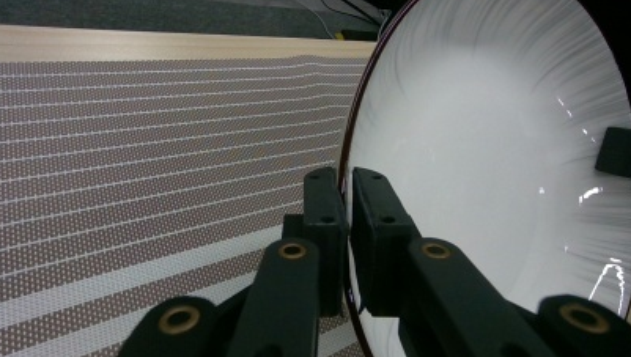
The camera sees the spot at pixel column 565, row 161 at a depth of 18.0 centimeters.
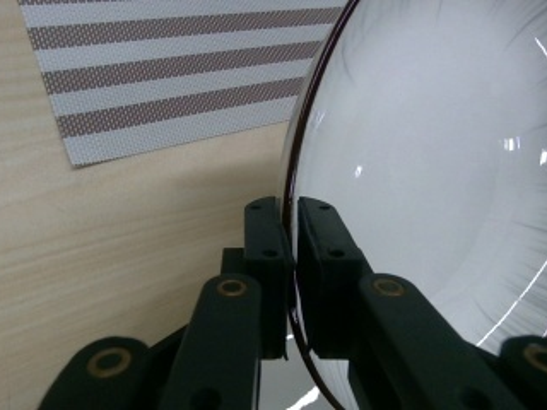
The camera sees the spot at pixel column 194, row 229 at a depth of 19.8 centimeters.
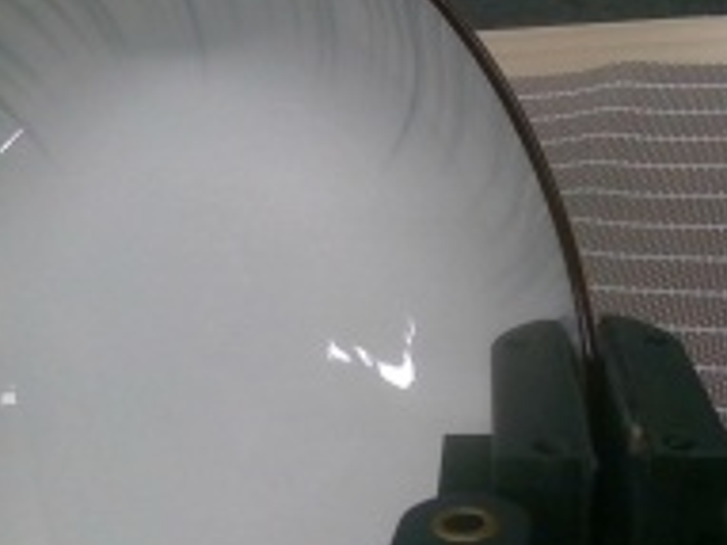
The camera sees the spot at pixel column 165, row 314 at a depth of 17.8 centimeters.
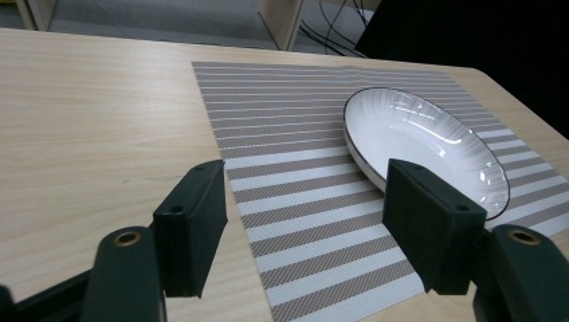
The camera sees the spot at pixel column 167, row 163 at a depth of 23.8 centimeters.
